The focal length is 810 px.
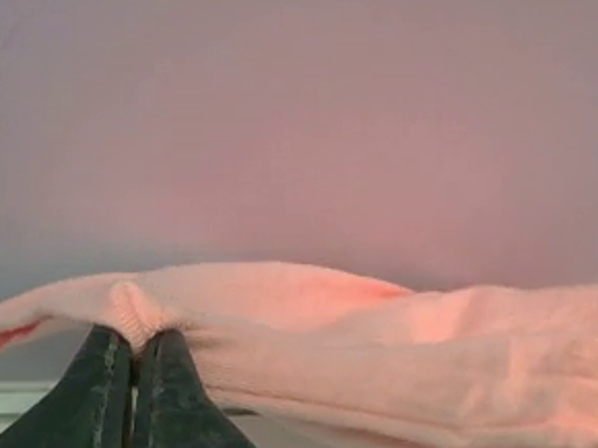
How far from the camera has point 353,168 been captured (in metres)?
0.55

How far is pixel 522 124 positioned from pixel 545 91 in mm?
28

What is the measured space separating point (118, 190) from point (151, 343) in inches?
16.28

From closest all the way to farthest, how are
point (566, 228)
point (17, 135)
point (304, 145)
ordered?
point (17, 135) → point (304, 145) → point (566, 228)

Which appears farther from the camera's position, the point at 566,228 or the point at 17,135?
the point at 566,228

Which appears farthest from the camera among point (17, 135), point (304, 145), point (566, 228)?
point (566, 228)

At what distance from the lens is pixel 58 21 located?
42.7 centimetres

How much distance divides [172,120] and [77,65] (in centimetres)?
7.0

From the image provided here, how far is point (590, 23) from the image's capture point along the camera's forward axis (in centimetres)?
49.5

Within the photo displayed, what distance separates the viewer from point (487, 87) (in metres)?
0.52

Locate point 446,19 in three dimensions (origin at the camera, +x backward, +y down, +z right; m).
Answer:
(-0.475, -0.115, 0.081)

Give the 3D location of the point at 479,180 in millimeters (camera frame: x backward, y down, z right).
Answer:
(-584, -29, 123)

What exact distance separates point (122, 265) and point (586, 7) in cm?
34.2

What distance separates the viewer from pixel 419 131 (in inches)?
21.13

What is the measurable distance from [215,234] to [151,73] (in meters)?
0.15

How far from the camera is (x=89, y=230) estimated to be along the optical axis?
552 mm

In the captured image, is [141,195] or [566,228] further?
[566,228]

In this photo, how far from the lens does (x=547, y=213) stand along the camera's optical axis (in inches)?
24.62

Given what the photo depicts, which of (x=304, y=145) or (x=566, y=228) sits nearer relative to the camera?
(x=304, y=145)

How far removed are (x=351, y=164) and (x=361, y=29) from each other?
106 millimetres

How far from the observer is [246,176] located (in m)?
0.54

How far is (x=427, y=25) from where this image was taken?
475 mm

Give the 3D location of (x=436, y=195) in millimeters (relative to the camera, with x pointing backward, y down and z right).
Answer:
(-587, -20, 94)
